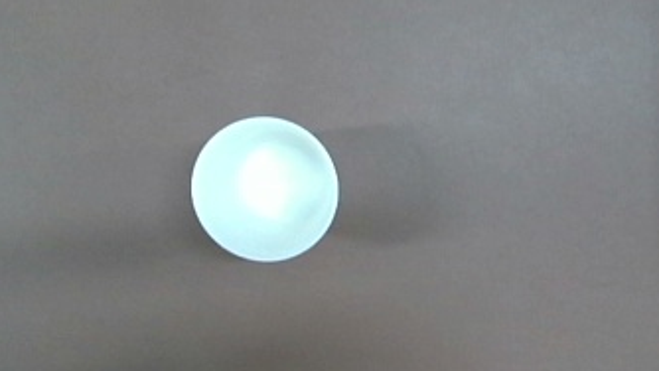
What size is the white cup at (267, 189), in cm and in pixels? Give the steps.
True span: about 7.7 cm
Opposite edges: (192, 189), (338, 189)
Span in the image = 338 - 192 = 146 px
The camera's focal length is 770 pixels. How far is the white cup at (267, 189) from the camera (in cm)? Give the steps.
Distance from the camera = focal length * true span / span in the image = 770 * 7.7 / 146 = 40.6 cm
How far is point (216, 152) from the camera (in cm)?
40.5
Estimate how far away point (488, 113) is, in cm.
47.7
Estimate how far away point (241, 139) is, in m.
0.407
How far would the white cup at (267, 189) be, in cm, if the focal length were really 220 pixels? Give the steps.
Distance from the camera = focal length * true span / span in the image = 220 * 7.7 / 146 = 11.6 cm
